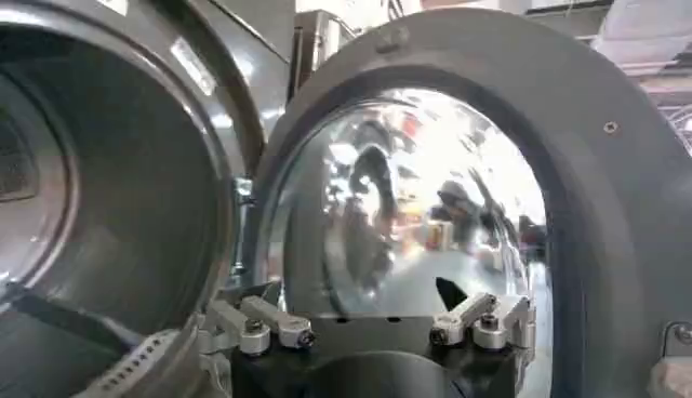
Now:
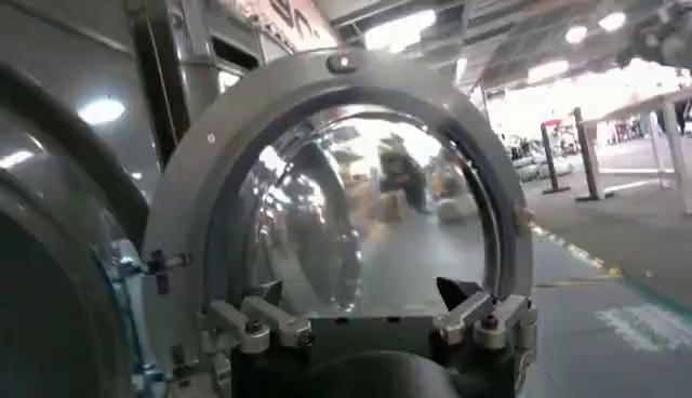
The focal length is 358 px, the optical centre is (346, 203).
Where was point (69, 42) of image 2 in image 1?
[256, 50]
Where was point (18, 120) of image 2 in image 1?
[222, 94]
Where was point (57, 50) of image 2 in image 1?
[250, 55]
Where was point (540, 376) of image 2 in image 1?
out of view
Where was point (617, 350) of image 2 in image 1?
out of view
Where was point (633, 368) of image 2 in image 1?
out of view
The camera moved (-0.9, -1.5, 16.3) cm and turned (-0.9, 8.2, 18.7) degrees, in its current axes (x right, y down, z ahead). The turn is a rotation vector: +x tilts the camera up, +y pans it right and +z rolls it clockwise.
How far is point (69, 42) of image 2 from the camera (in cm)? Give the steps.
In image 1: (256, 50)
Lens distortion: small
Corrected for the turn = (256, 50) rotated by (0.9, -8.2, -18.7) degrees = (150, 82)
Parallax in x = 150 − 69 = 81 px
Pixels from centre = 150 − 346 = -196 px
Depth = (focal length × move right − pixels from centre × move ahead) / parallax = (358 × (-0.9) − (-196) × 16.3) / 81 = (-322.2 − (-3194.8)) / 81 = 2872.6 / 81 = 35.5 cm
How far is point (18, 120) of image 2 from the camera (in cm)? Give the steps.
In image 1: (222, 94)
Lens distortion: small
Corrected for the turn = (222, 94) rotated by (0.9, -8.2, -18.7) degrees = (129, 138)
Parallax in x = 129 − 18 = 111 px
Pixels from centre = 129 − 346 = -217 px
Depth = (focal length × move right − pixels from centre × move ahead) / parallax = (358 × (-0.9) − (-217) × 16.3) / 111 = (-322.2 − (-3537.1)) / 111 = 3214.9 / 111 = 29.0 cm
